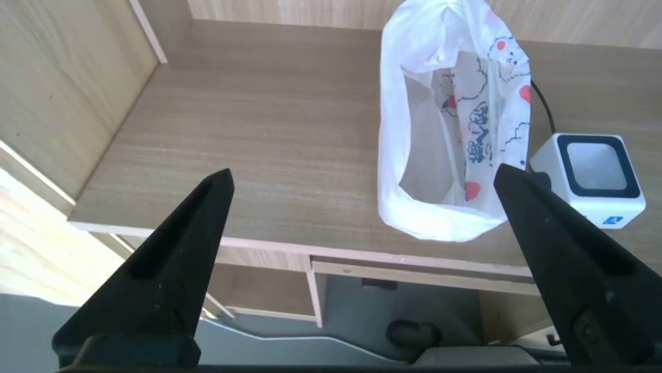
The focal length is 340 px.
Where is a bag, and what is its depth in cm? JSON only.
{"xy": [453, 68], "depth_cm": 54.9}
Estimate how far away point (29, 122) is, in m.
0.390
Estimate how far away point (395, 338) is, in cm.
101.5
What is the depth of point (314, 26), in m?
0.672
